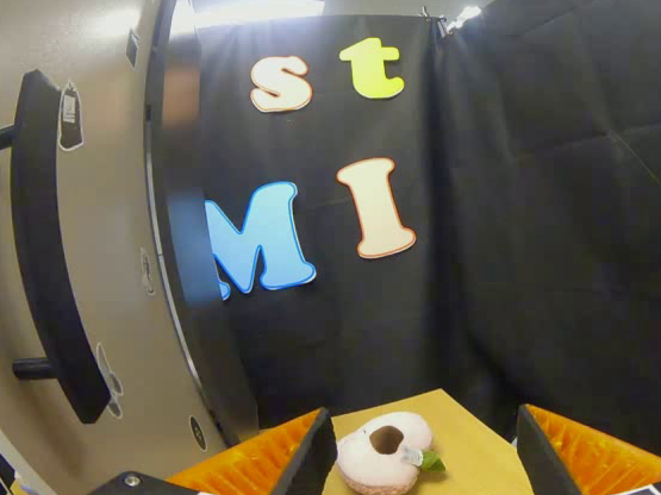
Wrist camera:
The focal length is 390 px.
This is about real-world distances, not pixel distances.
Q1. The spot at x=441, y=19 to the spot at x=537, y=280, how far?
A1. Around 103.5 centimetres.

Q2. Could you check which is nearer to the camera, the spot at x=349, y=62 or the spot at x=555, y=295?
A2. The spot at x=555, y=295.

Q3. What's nearer the camera in this picture, the spot at x=448, y=137 or the spot at x=537, y=280?
A3. The spot at x=537, y=280.

Q4. dist the spot at x=349, y=62 to the spot at x=448, y=137?
A4. Around 39.8 centimetres.

Q5. How far is the spot at x=456, y=165 from me, looking through this camera?
A5. Around 94.5 centimetres.

